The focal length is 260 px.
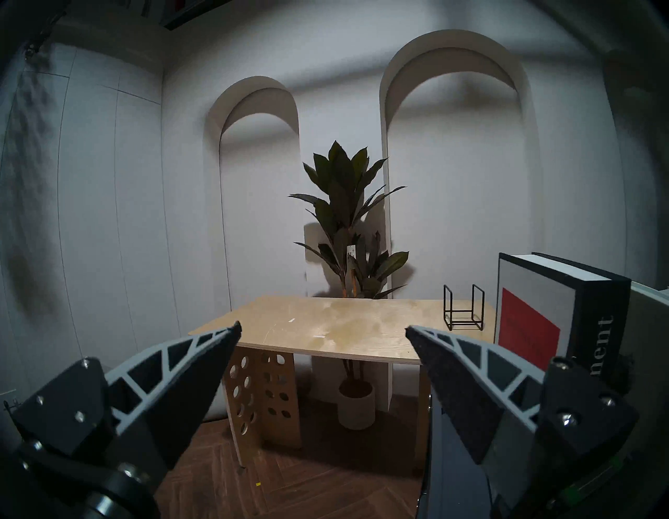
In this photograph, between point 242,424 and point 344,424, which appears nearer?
point 242,424

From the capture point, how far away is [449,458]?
319mm

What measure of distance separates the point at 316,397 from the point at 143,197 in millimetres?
1901

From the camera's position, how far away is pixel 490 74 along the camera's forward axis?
127.7 cm

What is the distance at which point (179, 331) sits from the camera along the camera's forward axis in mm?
2015

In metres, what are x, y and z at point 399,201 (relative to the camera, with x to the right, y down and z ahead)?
(0.415, -0.369, 1.559)

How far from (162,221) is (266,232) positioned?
33.46 inches

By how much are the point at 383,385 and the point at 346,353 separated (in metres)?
0.931

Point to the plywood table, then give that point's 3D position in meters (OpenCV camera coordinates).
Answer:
[344,326], at (0.047, 0.262, 1.004)

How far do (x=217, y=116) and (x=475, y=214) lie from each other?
1.929m

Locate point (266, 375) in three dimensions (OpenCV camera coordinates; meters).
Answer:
(-0.346, 0.594, 1.268)

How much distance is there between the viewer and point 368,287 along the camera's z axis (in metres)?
1.356

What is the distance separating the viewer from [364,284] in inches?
53.14

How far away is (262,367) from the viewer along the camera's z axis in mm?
1246

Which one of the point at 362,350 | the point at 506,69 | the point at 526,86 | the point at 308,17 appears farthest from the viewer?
the point at 308,17

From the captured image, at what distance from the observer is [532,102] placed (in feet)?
3.574

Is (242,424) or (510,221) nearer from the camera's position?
(242,424)

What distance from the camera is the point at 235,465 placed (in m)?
1.142
